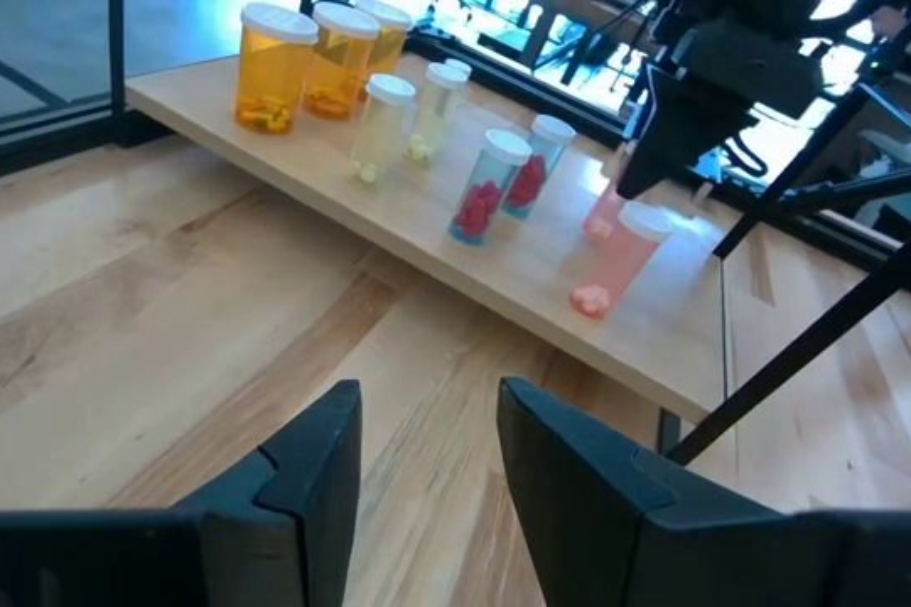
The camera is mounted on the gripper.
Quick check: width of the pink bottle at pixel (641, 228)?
Edge to edge, the pink bottle at pixel (641, 228) spans 2.1 centimeters.

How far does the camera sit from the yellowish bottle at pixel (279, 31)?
The yellowish bottle at pixel (279, 31) is at a depth of 30.2 centimeters.

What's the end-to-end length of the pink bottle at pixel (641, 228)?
The maximum extent of the pink bottle at pixel (641, 228) is roughly 6.4 centimeters.

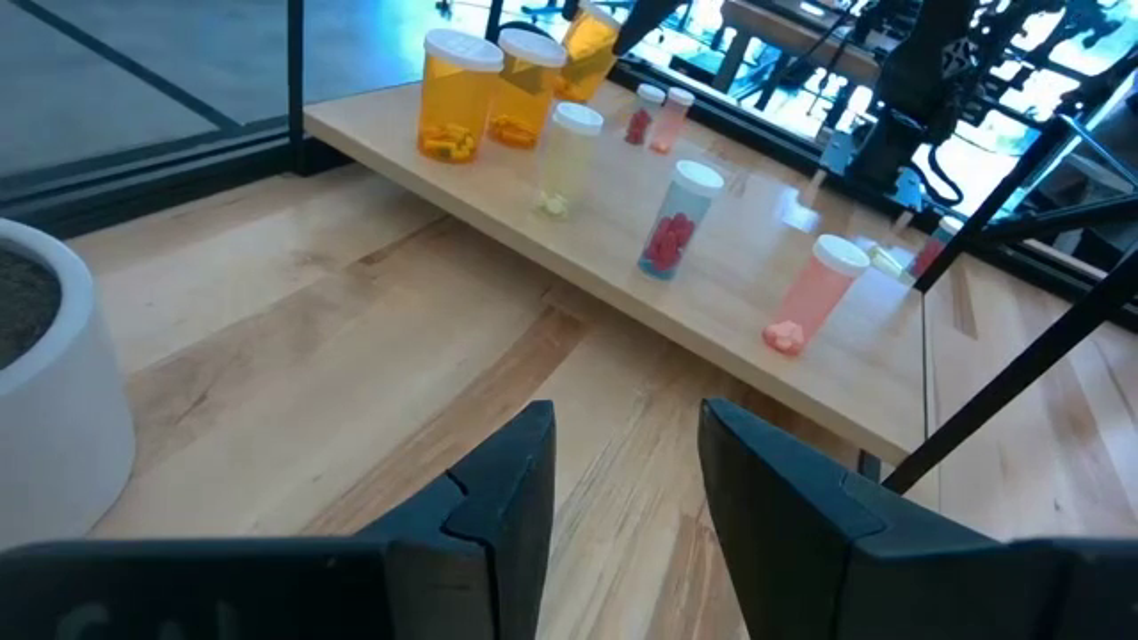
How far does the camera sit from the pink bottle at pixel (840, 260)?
The pink bottle at pixel (840, 260) is at a depth of 26.7 centimeters.

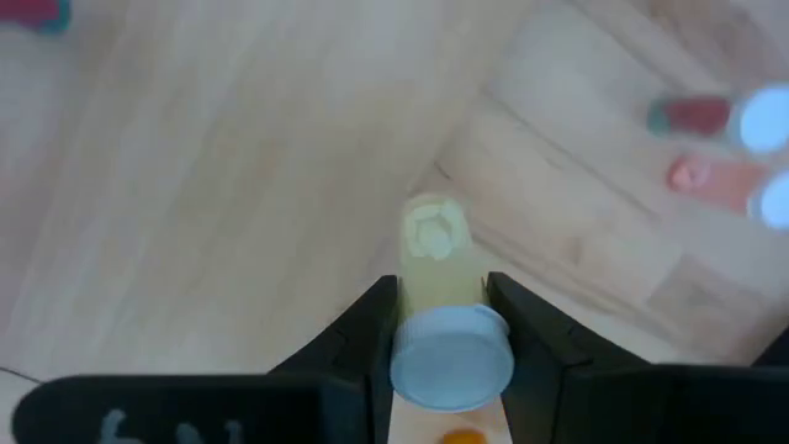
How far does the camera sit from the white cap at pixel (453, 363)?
The white cap at pixel (453, 363) is at a depth of 8.0 centimeters.

